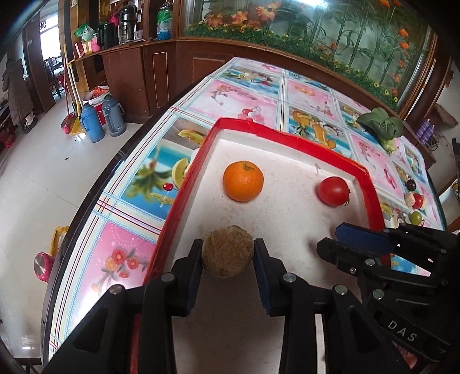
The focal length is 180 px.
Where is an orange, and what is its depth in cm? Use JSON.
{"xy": [243, 180], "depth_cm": 13.8}
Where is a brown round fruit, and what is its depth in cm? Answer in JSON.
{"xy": [228, 250], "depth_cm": 9.7}
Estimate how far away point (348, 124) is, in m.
0.30
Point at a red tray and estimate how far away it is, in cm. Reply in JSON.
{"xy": [183, 199], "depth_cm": 12.9}
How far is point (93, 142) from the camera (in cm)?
115.0
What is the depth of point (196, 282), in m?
0.09
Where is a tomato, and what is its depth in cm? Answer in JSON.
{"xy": [333, 190], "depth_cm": 15.0}
